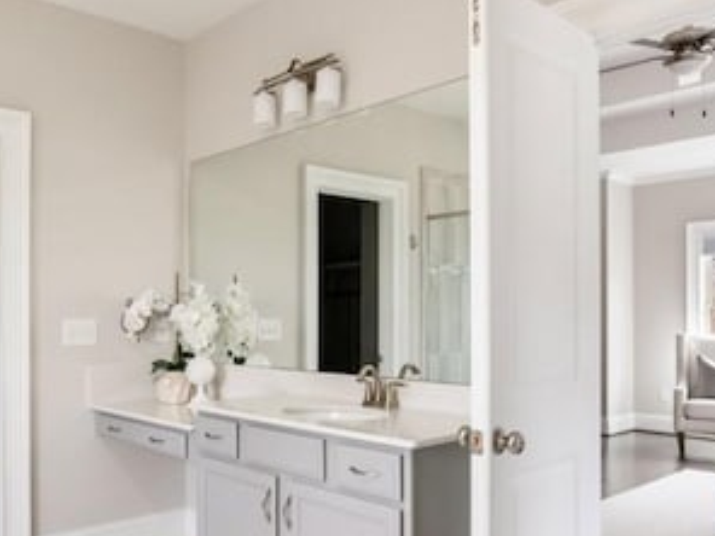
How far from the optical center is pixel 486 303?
1.75 meters

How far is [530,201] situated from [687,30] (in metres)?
2.55

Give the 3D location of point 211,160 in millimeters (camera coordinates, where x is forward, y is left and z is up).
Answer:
(3840, 787, 563)

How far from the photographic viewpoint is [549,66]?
2.07 metres

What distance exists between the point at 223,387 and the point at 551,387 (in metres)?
2.04

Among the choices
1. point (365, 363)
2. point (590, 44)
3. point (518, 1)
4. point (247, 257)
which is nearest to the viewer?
point (518, 1)

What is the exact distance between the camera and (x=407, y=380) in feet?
9.25

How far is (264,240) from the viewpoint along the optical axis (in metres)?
3.52

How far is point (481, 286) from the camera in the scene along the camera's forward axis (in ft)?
5.77

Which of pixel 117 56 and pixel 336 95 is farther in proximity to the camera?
pixel 117 56

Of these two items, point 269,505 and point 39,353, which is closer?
point 269,505

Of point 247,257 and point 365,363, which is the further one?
point 247,257

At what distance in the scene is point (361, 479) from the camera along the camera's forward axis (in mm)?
2196

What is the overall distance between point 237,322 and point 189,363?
0.31m

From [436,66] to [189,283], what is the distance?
1.79 meters

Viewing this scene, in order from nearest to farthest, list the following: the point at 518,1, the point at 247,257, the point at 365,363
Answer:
the point at 518,1 < the point at 365,363 < the point at 247,257

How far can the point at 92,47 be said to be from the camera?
11.8 ft

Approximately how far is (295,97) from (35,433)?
1.97 metres

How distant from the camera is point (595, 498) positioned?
219 cm

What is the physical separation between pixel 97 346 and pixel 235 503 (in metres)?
1.33

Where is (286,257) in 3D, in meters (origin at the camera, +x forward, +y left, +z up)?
(3.41, 0.35, 0.04)

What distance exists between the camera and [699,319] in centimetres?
772

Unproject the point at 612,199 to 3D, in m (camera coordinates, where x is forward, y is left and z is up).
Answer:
(7.83, -2.53, 0.67)
